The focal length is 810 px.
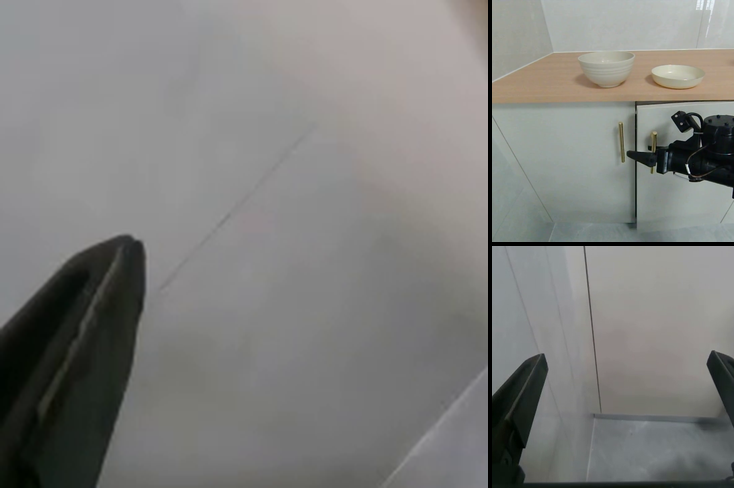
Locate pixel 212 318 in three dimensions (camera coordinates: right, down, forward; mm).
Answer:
(-23, 59, 659)

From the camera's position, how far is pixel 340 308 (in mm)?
709

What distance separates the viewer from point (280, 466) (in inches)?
30.51

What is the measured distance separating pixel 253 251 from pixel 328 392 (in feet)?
0.611

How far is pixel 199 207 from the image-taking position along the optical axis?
605mm

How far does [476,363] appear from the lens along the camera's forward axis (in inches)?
32.25

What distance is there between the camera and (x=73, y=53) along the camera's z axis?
1.685 feet

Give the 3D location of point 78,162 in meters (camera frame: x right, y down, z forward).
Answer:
(-0.103, -0.052, 0.554)

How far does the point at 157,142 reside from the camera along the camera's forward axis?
1.852 feet

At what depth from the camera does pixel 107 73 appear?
0.527m

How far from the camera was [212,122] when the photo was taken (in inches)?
22.44

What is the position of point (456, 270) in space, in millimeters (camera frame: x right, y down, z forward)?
(199, 25, 740)

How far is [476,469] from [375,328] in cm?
20.7

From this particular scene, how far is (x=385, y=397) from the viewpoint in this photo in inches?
31.03
